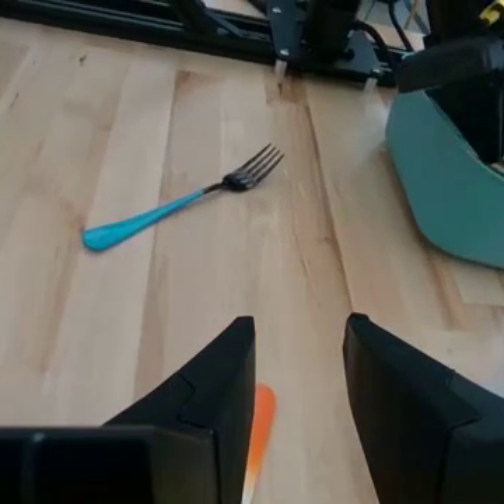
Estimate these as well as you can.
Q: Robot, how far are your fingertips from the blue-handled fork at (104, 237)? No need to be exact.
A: Approximately 227 millimeters
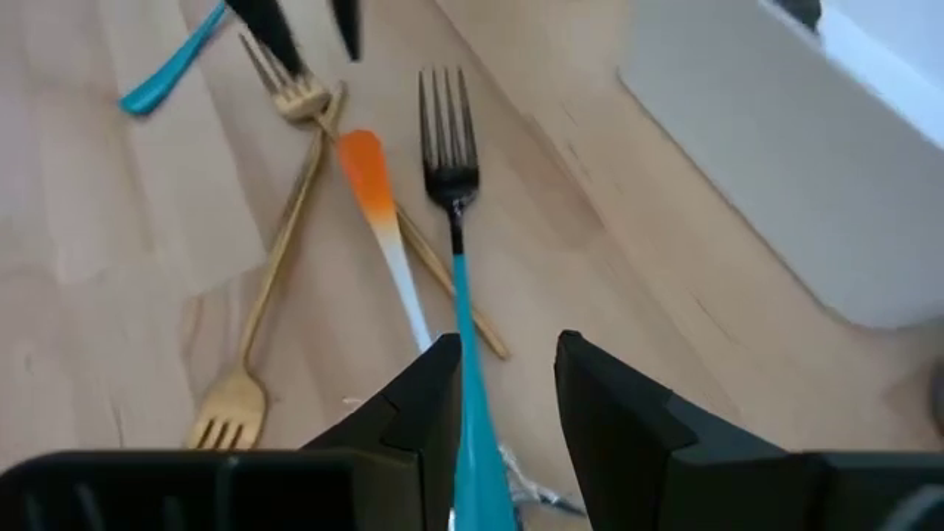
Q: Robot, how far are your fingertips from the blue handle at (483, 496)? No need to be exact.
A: Approximately 81 millimeters
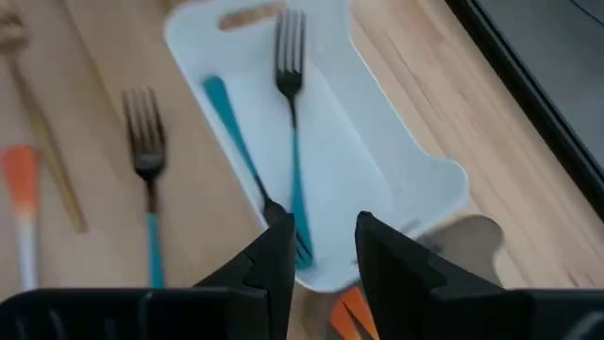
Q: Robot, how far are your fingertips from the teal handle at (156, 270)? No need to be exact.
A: Approximately 165 millimeters
